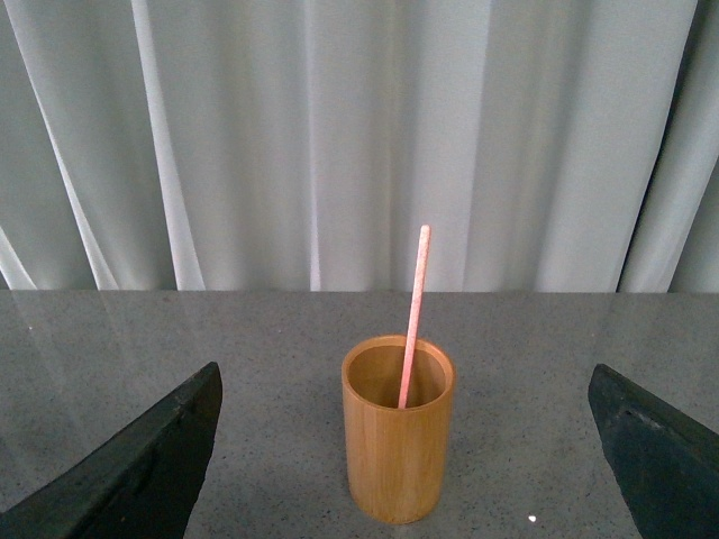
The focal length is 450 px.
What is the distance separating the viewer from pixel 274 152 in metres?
0.603

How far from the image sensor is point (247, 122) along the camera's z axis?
0.575 meters

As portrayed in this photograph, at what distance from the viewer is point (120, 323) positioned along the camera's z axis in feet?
1.980

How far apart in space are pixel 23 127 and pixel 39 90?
0.099 m

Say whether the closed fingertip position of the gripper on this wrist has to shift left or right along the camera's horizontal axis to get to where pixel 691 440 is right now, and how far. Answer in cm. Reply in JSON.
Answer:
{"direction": "right", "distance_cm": 4.7}

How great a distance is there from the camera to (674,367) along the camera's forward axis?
1.701 ft

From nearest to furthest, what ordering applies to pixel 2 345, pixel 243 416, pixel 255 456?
pixel 255 456 < pixel 243 416 < pixel 2 345

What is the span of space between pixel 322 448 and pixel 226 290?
336 millimetres

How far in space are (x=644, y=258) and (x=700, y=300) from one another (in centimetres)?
9.8

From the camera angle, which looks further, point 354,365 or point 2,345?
point 2,345

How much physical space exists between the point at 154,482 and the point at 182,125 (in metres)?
0.540

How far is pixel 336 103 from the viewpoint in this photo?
52.6cm

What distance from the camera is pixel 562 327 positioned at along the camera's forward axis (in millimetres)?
588

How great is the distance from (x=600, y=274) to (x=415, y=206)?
0.296m

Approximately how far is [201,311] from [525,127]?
1.624ft

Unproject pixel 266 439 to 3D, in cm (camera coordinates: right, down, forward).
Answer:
(-9.1, 16.0, 43.5)

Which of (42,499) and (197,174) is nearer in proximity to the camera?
(42,499)

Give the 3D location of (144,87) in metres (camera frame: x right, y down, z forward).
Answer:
(-0.268, -0.234, 0.550)

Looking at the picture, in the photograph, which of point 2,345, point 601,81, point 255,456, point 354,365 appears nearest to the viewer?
point 354,365

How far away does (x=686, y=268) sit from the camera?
662 millimetres

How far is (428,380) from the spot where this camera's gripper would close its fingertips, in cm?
26.6

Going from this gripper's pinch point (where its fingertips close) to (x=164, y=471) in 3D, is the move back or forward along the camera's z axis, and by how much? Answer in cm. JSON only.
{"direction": "back", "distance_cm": 2.5}

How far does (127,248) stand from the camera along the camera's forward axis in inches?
25.28

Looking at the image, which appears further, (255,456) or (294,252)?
(294,252)

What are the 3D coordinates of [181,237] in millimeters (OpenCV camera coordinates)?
(-248, -53, 619)

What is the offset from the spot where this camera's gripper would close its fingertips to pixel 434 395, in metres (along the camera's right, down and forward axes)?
(0.050, 0.072, 0.248)

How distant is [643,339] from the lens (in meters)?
0.564
